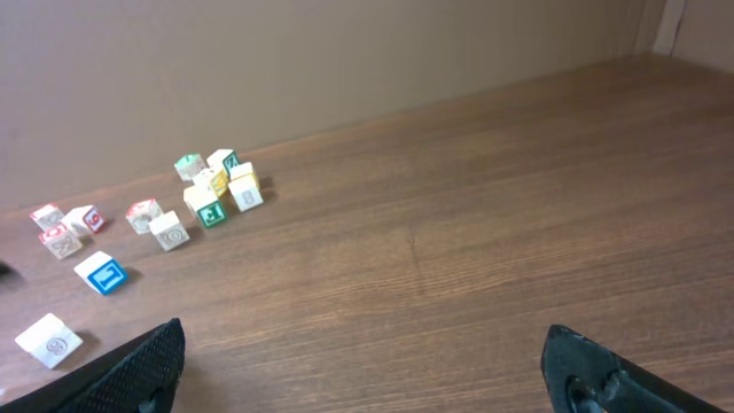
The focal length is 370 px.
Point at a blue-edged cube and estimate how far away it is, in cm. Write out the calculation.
Location: (100, 270)
Endpoints: (87, 258), (117, 287)
Size in the image = √((117 − 87)² + (287 − 258)²) = 42 px
Physical size ≈ 4.3 cm
Distance from the camera = focal length × physical size / size in the image = 370 × 4.3 / 42 = 37.9 cm
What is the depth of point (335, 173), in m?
0.491
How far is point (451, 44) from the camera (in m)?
0.567
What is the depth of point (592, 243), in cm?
31.0
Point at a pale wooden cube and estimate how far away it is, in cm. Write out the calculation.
Location: (49, 340)
Endpoints: (32, 324), (65, 357)
Size in the image = √((65 − 32)² + (357 − 324)²) = 47 px
Physical size ≈ 4.1 cm
Distance from the camera = focal length × physical size / size in the image = 370 × 4.1 / 47 = 32.3 cm
